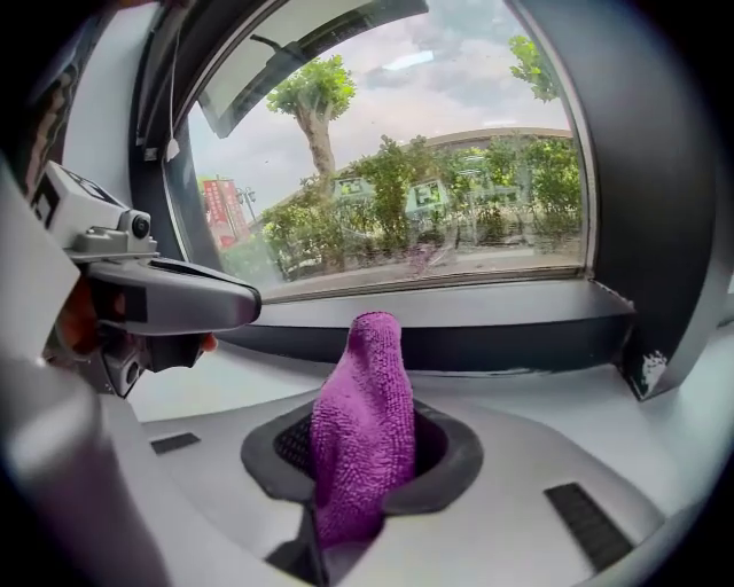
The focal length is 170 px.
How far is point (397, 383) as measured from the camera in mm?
71

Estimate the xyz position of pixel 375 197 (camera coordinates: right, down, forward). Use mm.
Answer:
(9, -116, 181)

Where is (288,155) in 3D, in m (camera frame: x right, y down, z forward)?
(-0.113, -0.206, 0.192)

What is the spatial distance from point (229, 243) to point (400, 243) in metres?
0.389

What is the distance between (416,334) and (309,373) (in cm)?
13.1

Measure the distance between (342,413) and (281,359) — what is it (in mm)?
191

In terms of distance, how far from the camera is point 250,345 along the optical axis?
0.847ft

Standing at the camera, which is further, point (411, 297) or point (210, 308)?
point (411, 297)

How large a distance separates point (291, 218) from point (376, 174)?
5.58 inches

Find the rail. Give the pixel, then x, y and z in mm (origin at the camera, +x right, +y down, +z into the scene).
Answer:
[483, 343], at (83, 32, 109)

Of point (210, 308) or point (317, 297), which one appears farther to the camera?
point (317, 297)

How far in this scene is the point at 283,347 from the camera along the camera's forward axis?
21.3 cm

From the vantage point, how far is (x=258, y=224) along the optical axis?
0.267 meters

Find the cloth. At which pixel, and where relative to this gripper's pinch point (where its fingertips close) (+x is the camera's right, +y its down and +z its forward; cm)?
[365,424], offset (0.6, -0.3, -4.7)

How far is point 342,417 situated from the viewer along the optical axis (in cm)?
6.2

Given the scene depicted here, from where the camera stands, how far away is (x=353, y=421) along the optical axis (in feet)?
0.199

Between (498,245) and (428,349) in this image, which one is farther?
(498,245)

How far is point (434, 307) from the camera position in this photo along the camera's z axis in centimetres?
14.3

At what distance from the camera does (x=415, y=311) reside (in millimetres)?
146
